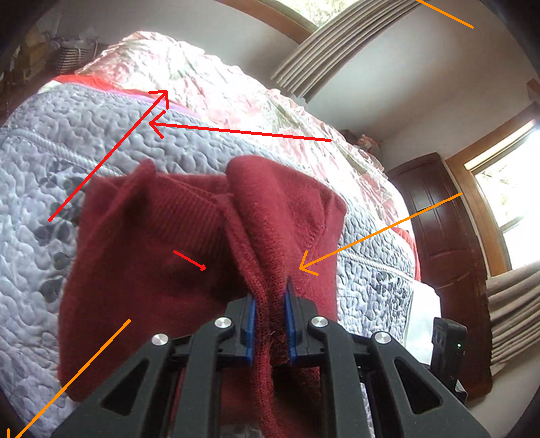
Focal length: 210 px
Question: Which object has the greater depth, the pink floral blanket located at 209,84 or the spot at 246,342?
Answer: the pink floral blanket located at 209,84

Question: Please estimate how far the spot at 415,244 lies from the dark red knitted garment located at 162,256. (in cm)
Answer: approximately 141.0 cm

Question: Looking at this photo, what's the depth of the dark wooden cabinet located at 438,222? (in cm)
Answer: approximately 104.3 cm

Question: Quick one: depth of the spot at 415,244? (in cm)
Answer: approximately 111.2 cm

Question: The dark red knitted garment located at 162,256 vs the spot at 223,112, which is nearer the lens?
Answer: the dark red knitted garment located at 162,256

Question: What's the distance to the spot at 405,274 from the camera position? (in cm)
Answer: approximately 47.0 cm

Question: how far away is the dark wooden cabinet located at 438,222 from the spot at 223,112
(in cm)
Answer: approximately 140.6 cm

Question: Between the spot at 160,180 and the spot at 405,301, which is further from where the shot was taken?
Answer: the spot at 405,301

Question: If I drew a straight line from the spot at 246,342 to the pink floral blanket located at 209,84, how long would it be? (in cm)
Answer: approximately 94.5 cm

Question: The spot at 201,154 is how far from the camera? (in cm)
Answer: approximately 26.9 cm

